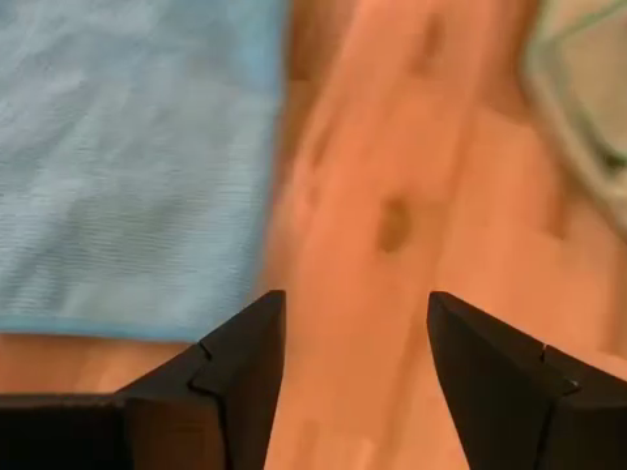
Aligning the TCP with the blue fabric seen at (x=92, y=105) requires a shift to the left.
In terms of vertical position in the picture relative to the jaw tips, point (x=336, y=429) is further down.
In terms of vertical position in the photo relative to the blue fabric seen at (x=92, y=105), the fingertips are further down.
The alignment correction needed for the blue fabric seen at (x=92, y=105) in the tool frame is 123 mm to the left and 47 mm up.
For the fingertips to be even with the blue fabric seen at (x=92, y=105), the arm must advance 115 mm.
